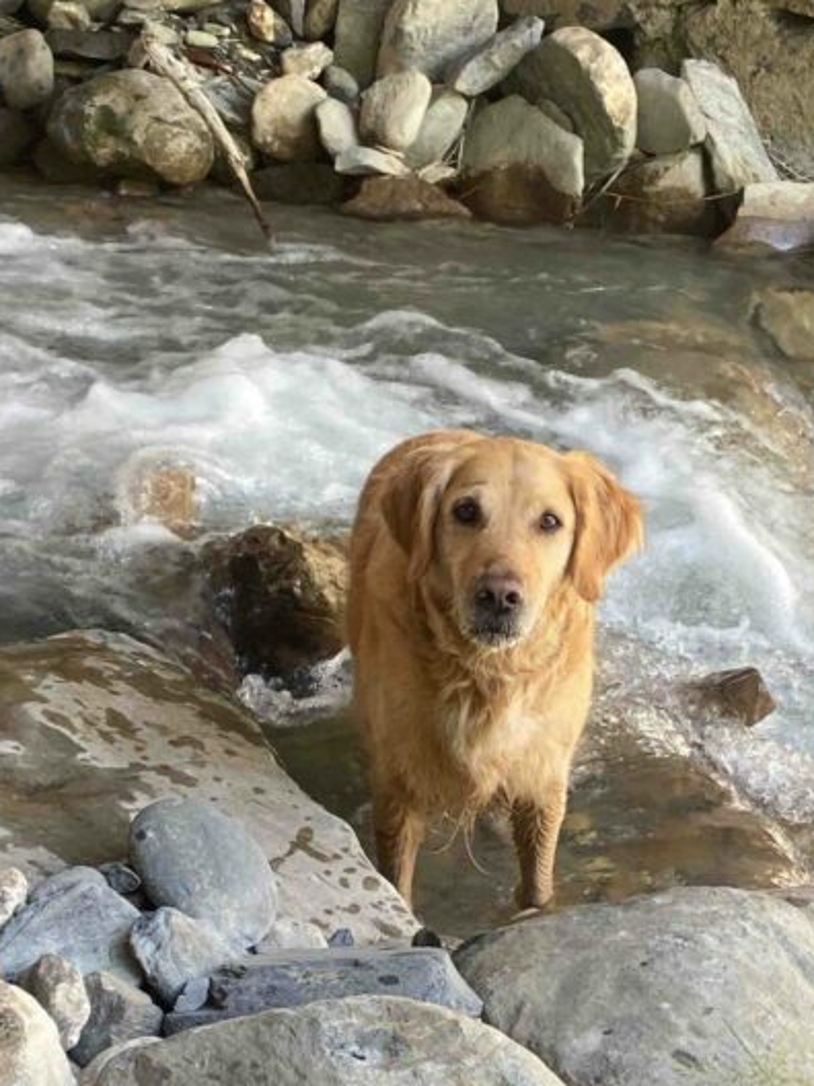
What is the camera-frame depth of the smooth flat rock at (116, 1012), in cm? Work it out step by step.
Opposite edges: (86, 975), (86, 1066)
Physical size parallel to the image plane ≈ 13.6 cm
Size in pixels = 1066 - 975 = 91 px
Focal length ≈ 2090 px
Distance = focal length × physical size / size in pixels = 2090 × 13.6 / 91 = 312.4 cm
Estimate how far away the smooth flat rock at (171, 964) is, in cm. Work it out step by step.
Opposite edges: (163, 907), (205, 993)
Physical size parallel to the image plane ≈ 15.6 cm
Size in pixels = √((205 - 163)² + (993 - 907)²) = 96 px
Distance = focal length × physical size / size in pixels = 2090 × 15.6 / 96 = 339.6 cm
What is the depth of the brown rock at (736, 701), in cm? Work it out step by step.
Opposite edges: (688, 697), (773, 697)
Physical size parallel to the image plane ≈ 23.5 cm
Size in pixels = 773 - 688 = 85 px
Distance = focal length × physical size / size in pixels = 2090 × 23.5 / 85 = 577.8 cm
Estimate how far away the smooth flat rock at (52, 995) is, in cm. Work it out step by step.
Opposite edges: (26, 968), (78, 1044)
Physical size parallel to the image plane ≈ 13.6 cm
Size in pixels = √((78 - 26)² + (1044 - 968)²) = 92 px
Distance = focal length × physical size / size in pixels = 2090 × 13.6 / 92 = 309.0 cm
